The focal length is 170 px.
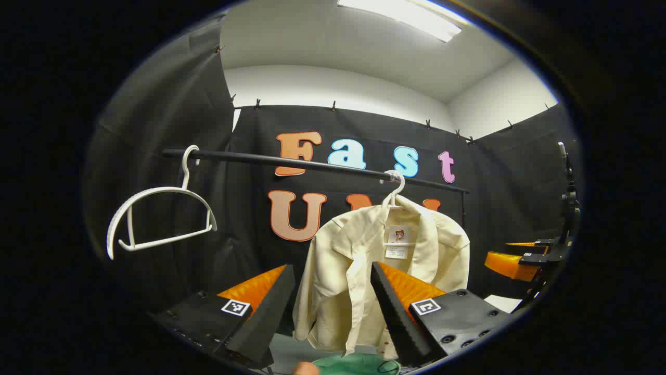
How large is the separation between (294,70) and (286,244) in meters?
1.802

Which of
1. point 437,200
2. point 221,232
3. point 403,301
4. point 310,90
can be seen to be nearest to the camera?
point 403,301

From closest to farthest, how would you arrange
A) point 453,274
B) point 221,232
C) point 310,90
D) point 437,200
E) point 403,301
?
1. point 403,301
2. point 453,274
3. point 221,232
4. point 437,200
5. point 310,90

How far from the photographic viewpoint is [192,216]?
0.497m

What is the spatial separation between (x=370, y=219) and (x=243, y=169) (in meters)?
0.780

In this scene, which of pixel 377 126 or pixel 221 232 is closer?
pixel 221 232

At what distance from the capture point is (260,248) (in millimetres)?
809

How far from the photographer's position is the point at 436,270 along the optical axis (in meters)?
0.257

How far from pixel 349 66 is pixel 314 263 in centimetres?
217.5

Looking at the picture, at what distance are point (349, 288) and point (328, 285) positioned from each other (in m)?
0.065

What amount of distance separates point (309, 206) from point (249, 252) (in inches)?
18.15

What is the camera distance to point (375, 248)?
1.063 ft

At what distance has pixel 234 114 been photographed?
2.985ft

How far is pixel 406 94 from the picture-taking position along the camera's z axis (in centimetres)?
160.2

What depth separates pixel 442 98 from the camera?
1802 millimetres

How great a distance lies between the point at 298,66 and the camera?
1301 millimetres

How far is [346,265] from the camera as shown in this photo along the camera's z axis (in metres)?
0.333

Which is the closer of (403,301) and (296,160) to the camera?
(403,301)

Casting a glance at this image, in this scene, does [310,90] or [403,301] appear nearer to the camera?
[403,301]

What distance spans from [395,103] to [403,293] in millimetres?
1942

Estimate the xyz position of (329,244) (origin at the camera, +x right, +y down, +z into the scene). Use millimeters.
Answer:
(-7, 142, 366)

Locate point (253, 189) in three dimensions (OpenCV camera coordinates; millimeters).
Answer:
(-427, 0, 836)

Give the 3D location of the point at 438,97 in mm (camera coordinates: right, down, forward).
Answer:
(1669, -1633, 1813)
